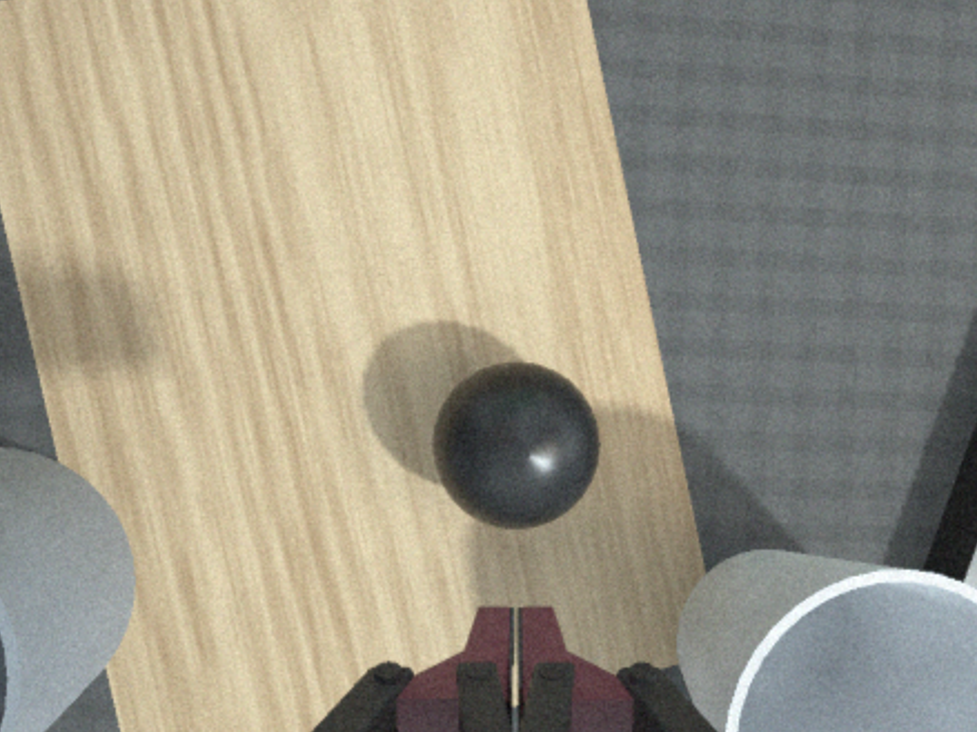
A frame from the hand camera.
**What would it take, sideways and vertically, for the arm to point at the cup at (875, 715)? (in centimetres)**
right by 11.8, down by 10.1

**how far left or right do the fingers have to go to be in line with point (644, 408)
(in centimetres)**
right by 4.4

**Estimate how much forward motion is left before the fingertips draw even with the cup at (875, 715). (in centimetres) Number only.**
11.1

**In this image, how far are the gripper's fingertips from the ball? (in centimetres) Number only.**
10.2

**How much does the wrist need to advance for the fingertips to be even with point (644, 408)? (in centimetres) Number only.**
16.0

